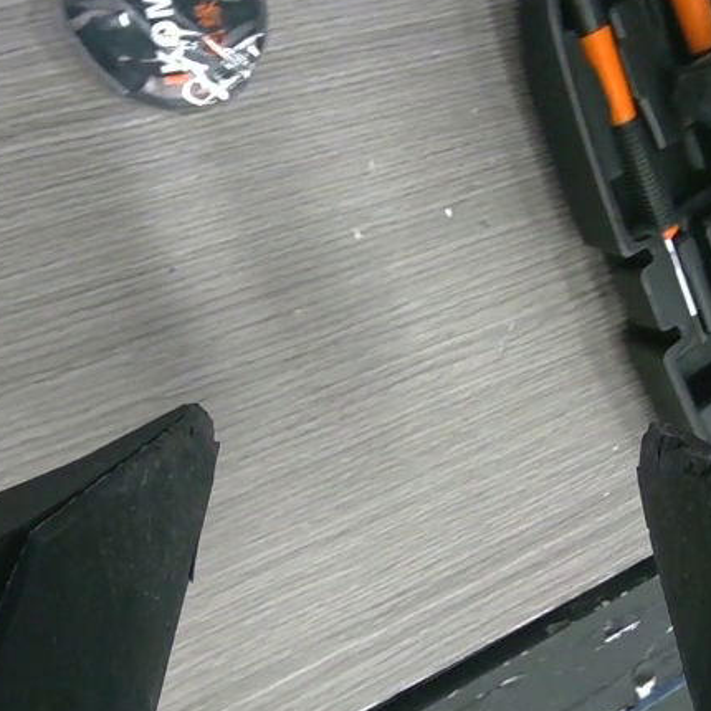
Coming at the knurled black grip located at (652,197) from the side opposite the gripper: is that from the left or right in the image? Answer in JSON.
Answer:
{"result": "right"}
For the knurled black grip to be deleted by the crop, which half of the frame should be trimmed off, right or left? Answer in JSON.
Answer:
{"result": "right"}
